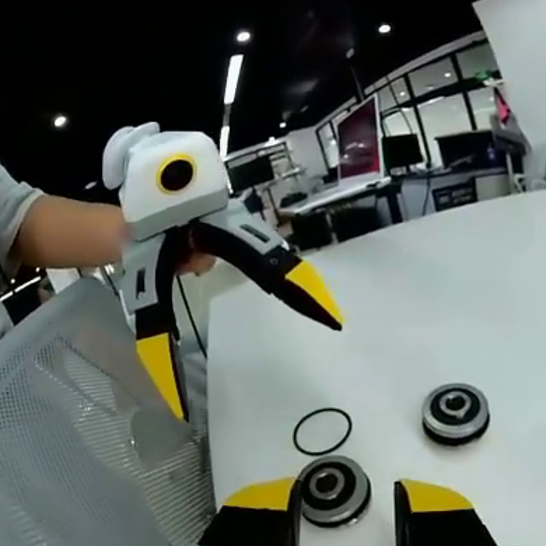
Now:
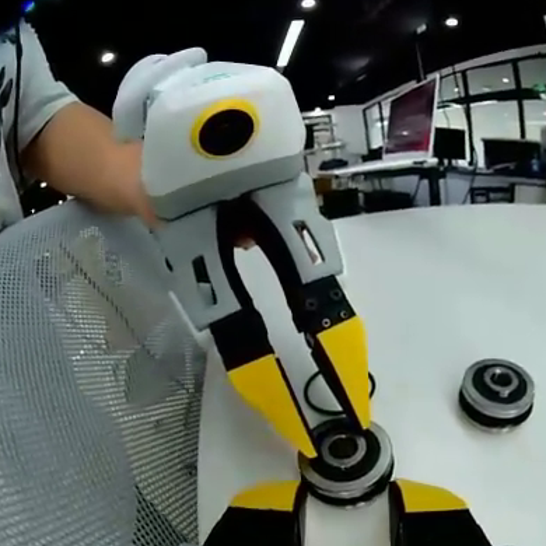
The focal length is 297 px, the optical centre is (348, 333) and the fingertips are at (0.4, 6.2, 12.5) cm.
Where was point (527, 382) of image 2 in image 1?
[480, 401]
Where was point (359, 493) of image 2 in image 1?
[342, 517]
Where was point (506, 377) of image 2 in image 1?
[459, 400]
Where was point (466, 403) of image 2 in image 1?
[428, 429]
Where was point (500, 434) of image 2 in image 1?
[464, 449]
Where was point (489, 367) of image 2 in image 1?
[443, 394]
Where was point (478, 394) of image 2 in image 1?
[436, 421]
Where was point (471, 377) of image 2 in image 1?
[429, 406]
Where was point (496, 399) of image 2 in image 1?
[453, 422]
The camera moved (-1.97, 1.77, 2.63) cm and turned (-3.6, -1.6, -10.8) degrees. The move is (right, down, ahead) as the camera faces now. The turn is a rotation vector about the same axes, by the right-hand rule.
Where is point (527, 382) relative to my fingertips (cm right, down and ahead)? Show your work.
In image 1: (480, 401)
Lens distortion: too large to triangulate
Depth by eye ≈ 13.7 cm
Right of the camera ≈ 9.6 cm
Down from the camera ≈ 2.6 cm
From the fingertips = (right, down, depth) - fingertips = (9.6, 2.6, 13.7) - (0.4, 6.2, 12.5) = (9.2, -3.6, 1.2) cm
Would the fingertips close on that exact spot? no
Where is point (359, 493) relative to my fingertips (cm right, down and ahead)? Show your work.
In image 1: (342, 517)
Lens distortion: too large to triangulate
Depth by eye ≈ 10.7 cm
Right of the camera ≈ 0.4 cm
Down from the camera ≈ 6.4 cm
From the fingertips = (right, down, depth) - fingertips = (0.4, 6.4, 10.7) - (0.4, 6.2, 12.5) = (0.0, 0.2, -1.8) cm
Would the fingertips close on that exact spot? yes
